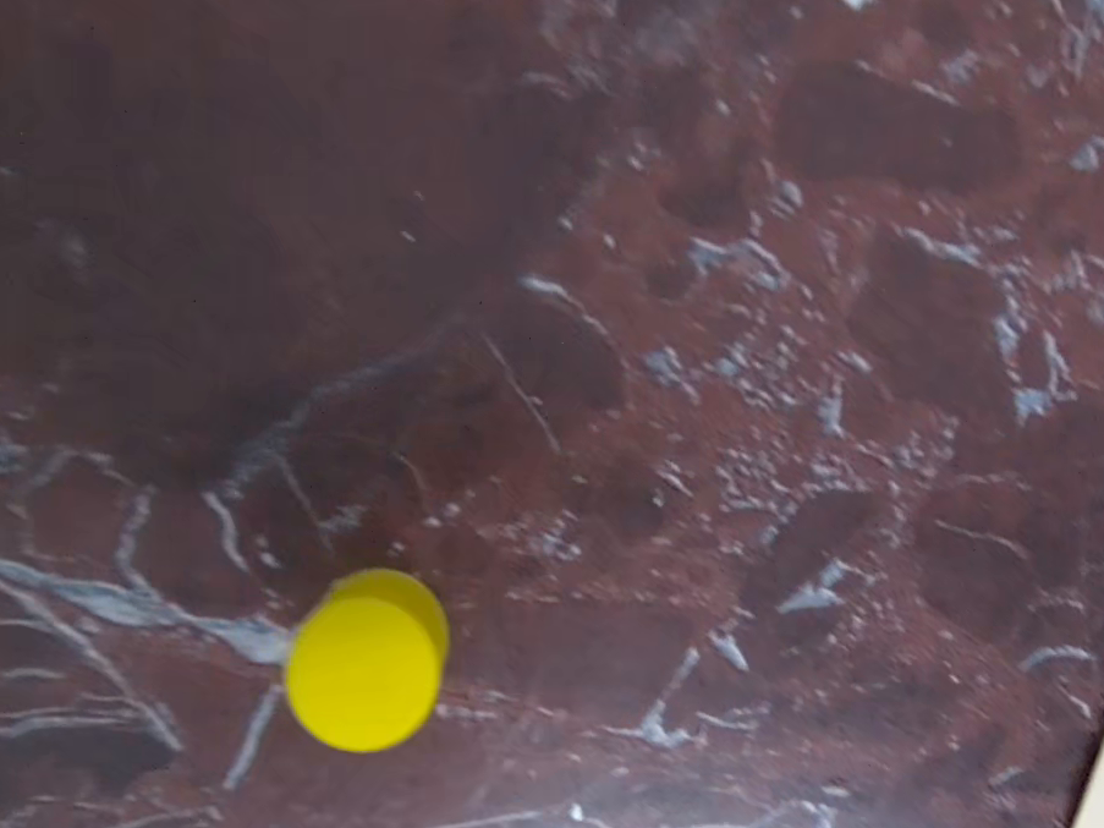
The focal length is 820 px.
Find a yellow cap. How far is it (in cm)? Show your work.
Location: (372, 643)
Edge pixels: (294, 641), (440, 678)
Span in pixels = √((440 - 294)² + (678 - 641)²) = 151 px
Physical span ≈ 2.4 cm
Distance = focal length × physical span / span in pixels = 820 × 2.4 / 151 = 13.0 cm
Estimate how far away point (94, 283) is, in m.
0.15
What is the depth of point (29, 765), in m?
0.15
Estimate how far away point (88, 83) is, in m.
0.14
